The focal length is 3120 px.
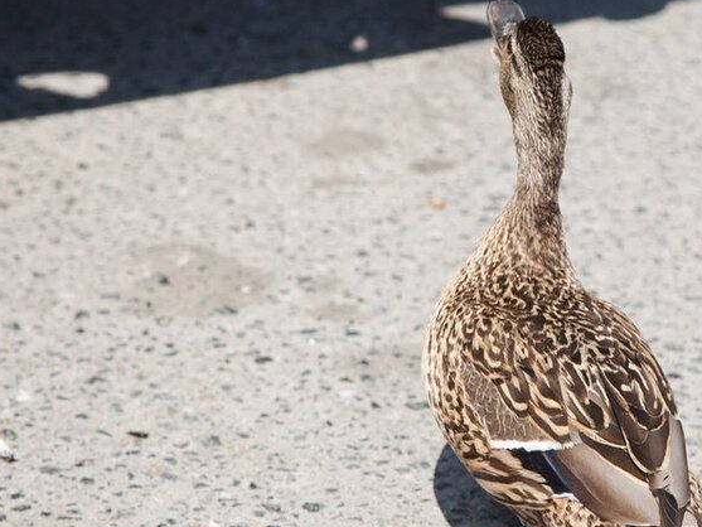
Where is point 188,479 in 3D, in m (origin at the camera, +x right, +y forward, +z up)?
(-0.45, 8.67, -0.60)

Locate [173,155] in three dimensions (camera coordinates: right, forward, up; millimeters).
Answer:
(-663, 11705, 403)

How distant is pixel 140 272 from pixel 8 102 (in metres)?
1.96

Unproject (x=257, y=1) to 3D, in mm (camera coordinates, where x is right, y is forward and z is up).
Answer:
(-409, 13724, 1147)

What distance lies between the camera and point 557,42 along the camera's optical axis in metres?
8.38

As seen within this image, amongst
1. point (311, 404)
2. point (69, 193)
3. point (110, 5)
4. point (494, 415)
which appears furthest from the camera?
point (110, 5)

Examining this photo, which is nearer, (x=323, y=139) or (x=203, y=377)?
(x=203, y=377)

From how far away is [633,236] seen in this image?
11.2 metres

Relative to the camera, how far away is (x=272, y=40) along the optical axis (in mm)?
13188

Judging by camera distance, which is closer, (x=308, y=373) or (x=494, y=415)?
(x=494, y=415)

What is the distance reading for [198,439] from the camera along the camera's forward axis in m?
8.99

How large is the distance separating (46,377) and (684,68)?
4.67 metres

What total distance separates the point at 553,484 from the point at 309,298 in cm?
300

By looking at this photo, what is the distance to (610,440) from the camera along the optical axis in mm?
7202

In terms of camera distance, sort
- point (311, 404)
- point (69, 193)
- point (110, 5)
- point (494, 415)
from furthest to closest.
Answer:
point (110, 5) → point (69, 193) → point (311, 404) → point (494, 415)

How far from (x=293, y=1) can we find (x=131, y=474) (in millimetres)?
5370

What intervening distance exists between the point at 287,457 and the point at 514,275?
0.89 metres

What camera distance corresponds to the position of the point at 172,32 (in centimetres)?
1323

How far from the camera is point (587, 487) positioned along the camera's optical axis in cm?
705

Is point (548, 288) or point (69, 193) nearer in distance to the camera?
point (548, 288)

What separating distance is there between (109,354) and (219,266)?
993 millimetres

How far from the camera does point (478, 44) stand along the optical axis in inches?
523

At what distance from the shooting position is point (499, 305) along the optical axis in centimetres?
819
